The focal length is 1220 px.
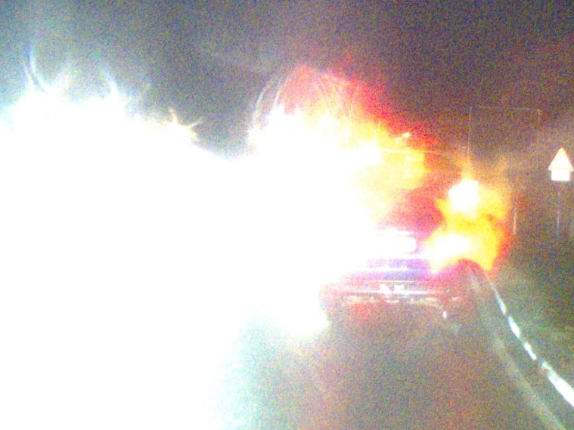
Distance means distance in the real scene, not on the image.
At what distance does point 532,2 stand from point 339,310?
30017 millimetres

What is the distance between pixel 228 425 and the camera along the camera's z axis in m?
8.07

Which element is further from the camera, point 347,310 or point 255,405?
point 347,310

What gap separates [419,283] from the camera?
45.2ft

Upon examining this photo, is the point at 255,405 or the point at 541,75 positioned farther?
the point at 541,75

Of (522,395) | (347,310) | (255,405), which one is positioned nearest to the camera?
(255,405)

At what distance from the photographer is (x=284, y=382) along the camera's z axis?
10095mm

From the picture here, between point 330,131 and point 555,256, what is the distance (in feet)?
97.2

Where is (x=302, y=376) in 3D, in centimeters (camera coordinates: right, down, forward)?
(13, 131, 1042)

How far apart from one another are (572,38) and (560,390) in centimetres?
3358

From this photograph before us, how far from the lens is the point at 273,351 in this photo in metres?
12.0

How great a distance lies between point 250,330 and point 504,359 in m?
3.50

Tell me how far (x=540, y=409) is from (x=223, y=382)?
2653 mm

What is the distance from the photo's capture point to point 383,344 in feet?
44.6

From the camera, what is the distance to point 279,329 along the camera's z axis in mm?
14022

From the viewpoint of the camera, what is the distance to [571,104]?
41.7m

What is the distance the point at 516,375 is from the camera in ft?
34.7

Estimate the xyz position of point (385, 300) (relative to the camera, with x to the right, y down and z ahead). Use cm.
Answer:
(111, 92, 1375)

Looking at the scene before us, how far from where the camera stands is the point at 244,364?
11.1 meters

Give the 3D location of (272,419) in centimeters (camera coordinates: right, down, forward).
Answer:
(-9, 130, 818)

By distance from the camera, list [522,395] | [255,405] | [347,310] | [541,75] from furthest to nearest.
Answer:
[541,75] → [347,310] → [522,395] → [255,405]

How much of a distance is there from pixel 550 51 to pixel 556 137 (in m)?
2.83
